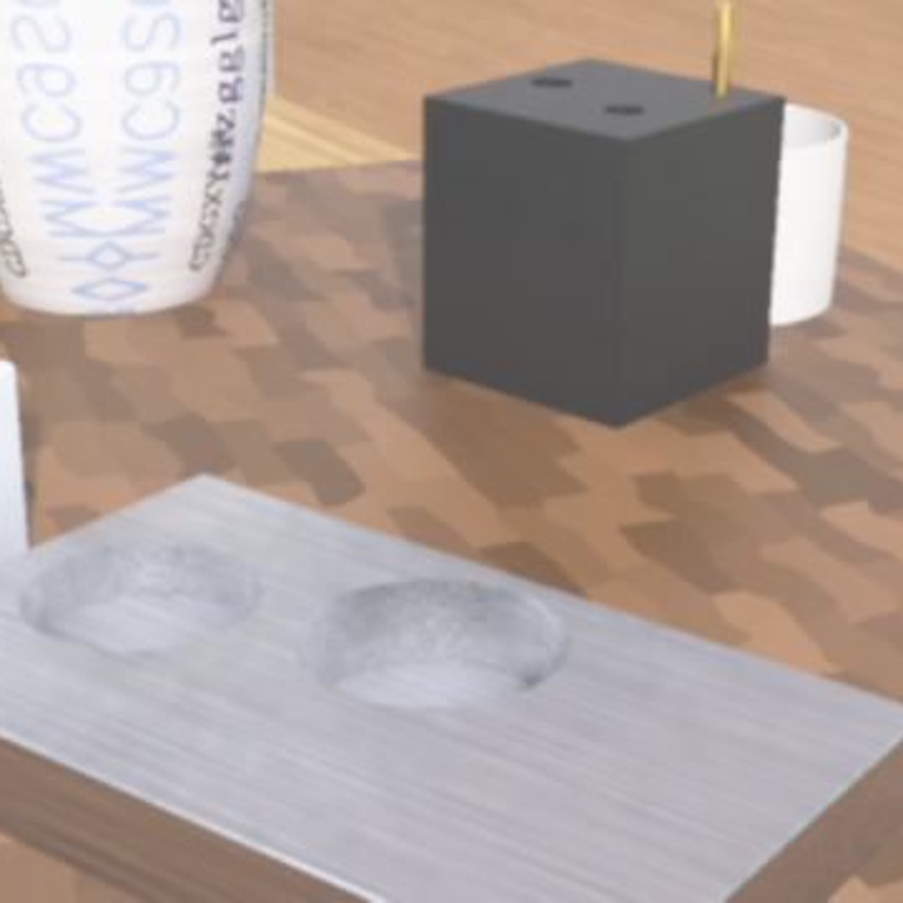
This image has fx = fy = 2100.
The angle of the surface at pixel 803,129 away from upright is 0°.
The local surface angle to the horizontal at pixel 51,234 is 73°.
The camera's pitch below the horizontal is 22°.
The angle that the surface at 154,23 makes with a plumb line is 1°.
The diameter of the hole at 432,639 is 4 cm.
